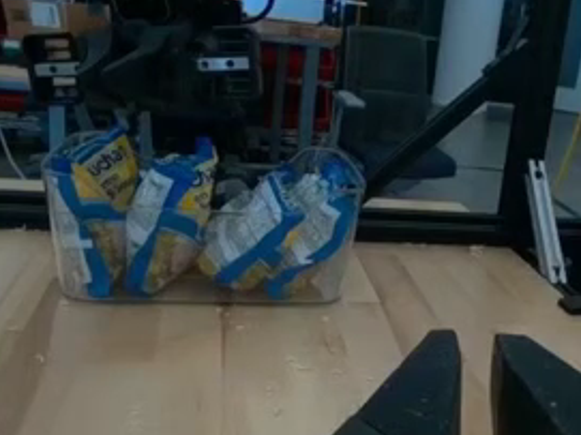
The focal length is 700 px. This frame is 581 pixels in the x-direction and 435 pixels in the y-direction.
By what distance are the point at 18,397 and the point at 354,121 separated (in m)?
3.19

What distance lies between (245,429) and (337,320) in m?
0.17

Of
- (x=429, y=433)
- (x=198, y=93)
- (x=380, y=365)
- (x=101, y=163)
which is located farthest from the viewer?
(x=101, y=163)

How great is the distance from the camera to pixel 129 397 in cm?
46.0

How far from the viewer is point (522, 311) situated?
625 mm

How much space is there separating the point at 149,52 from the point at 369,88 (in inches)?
122.32

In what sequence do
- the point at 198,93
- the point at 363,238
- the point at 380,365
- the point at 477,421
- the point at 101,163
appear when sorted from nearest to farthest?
the point at 477,421, the point at 380,365, the point at 198,93, the point at 101,163, the point at 363,238

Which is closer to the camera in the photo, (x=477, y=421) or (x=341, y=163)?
(x=477, y=421)

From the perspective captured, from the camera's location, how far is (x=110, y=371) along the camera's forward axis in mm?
489

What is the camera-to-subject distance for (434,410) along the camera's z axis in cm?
7.5

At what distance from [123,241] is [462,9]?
4562mm

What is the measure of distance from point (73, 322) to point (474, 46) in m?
4.60

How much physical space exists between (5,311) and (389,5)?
15.071 feet

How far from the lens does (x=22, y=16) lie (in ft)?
10.47

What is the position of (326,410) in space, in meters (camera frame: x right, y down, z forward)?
(0.025, 0.126, 0.453)

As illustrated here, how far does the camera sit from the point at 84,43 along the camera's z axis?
0.58m

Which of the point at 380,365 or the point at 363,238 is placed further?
the point at 363,238

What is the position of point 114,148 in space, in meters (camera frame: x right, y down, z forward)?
(-0.149, -0.059, 0.647)

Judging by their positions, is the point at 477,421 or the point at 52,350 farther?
the point at 52,350

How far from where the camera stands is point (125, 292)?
1.990 feet

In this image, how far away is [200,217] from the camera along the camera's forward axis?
578 millimetres

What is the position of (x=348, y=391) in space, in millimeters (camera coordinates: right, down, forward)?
(41, 120, 477)

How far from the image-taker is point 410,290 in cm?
65.5
